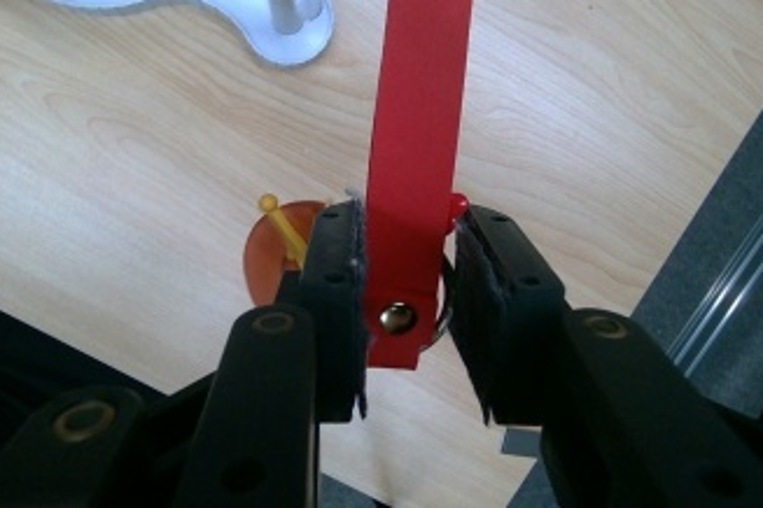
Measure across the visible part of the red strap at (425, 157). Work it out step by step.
Actual span ≈ 1.4 cm
Endpoints: (373, 152), (454, 160)
Span in pixels = √((454 - 373)² + (160 - 152)²) = 81 px
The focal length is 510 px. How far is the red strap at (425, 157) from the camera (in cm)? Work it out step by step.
Depth = focal length · actual span / span in pixels = 510 · 1.4 / 81 = 8.8 cm
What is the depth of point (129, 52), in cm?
32.2
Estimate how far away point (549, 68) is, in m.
0.35
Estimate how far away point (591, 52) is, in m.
0.36
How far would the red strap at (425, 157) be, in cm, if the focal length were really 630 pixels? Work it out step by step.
Depth = focal length · actual span / span in pixels = 630 · 1.4 / 81 = 10.9 cm
